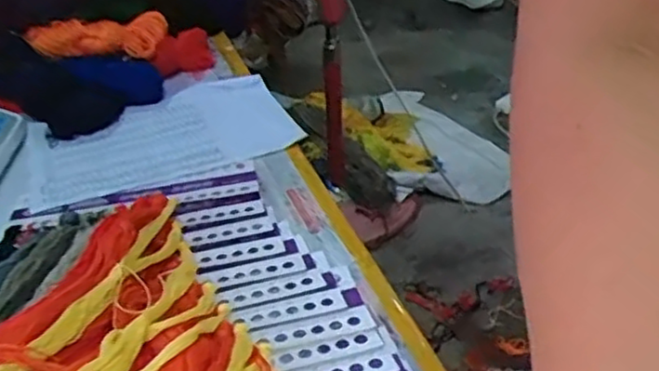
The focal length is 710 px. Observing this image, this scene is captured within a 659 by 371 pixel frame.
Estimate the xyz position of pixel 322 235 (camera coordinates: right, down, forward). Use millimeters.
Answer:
(-6, 44, 627)

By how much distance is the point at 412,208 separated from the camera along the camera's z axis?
1853mm

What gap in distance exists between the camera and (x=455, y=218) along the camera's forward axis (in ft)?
5.876

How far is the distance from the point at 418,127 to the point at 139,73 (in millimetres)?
1324

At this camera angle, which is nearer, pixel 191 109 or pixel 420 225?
pixel 191 109

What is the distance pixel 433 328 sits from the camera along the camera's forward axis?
56.94 inches

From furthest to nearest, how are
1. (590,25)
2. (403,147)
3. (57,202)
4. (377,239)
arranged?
(403,147) → (377,239) → (57,202) → (590,25)

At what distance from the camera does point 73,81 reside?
2.949ft

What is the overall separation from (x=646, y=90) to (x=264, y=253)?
1.307 ft

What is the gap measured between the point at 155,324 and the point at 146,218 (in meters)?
0.164

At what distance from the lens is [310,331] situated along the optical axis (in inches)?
20.39

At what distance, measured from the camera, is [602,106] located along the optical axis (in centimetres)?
25.7

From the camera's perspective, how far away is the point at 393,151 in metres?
2.055

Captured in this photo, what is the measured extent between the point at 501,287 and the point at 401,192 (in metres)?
0.456

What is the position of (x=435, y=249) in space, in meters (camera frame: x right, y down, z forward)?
(0.253, 0.154, 1.713)

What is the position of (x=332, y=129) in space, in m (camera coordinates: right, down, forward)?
(0.007, -0.140, 1.790)

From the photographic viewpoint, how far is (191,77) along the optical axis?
999 millimetres

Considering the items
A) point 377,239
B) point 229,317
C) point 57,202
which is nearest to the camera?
point 229,317

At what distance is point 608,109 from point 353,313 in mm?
310

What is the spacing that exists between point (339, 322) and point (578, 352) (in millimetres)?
280

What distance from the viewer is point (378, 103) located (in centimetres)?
237.6

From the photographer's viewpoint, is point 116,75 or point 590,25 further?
point 116,75
